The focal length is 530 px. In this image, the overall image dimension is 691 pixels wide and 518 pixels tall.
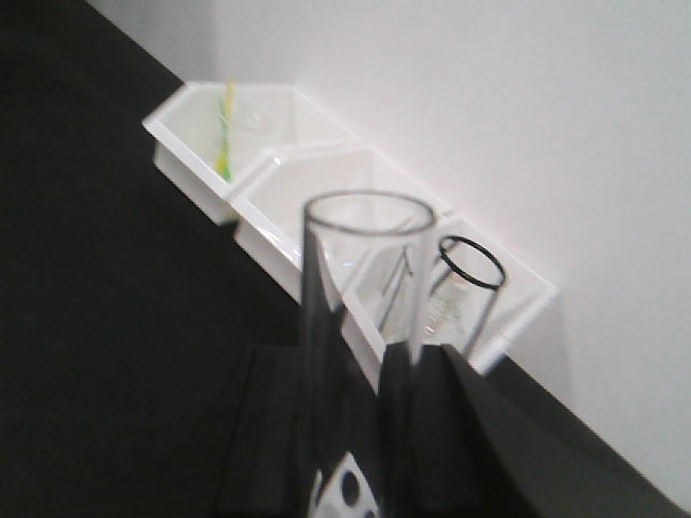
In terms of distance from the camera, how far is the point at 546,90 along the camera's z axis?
599 millimetres

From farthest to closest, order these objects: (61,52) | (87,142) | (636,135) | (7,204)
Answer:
(61,52), (87,142), (636,135), (7,204)

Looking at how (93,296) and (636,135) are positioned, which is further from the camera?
(636,135)

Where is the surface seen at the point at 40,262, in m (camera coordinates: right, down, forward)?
(-0.273, 0.018, 0.481)

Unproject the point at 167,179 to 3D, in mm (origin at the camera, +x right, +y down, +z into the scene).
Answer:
(-222, -78, 666)

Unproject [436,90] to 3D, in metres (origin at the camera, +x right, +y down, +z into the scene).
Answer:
(0.114, -0.191, 0.670)

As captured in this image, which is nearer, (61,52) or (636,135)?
(636,135)

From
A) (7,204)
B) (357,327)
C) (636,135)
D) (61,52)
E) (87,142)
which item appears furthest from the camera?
(61,52)

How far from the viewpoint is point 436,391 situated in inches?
3.95

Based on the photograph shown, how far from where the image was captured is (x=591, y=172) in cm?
59.2

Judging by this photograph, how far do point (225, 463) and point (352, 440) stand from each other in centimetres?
3.1

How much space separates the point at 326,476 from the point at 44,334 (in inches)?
15.89

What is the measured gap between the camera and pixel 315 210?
0.363 ft

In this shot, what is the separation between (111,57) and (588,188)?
0.752 meters

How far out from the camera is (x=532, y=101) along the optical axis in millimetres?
610

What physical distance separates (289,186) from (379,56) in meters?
0.225

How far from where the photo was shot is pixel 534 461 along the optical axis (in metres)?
0.075

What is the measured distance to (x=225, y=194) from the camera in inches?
22.97

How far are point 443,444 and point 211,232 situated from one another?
1.839 ft

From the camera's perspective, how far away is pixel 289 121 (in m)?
0.782

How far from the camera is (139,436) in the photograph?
0.395 meters

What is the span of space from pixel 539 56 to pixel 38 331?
56.2 centimetres
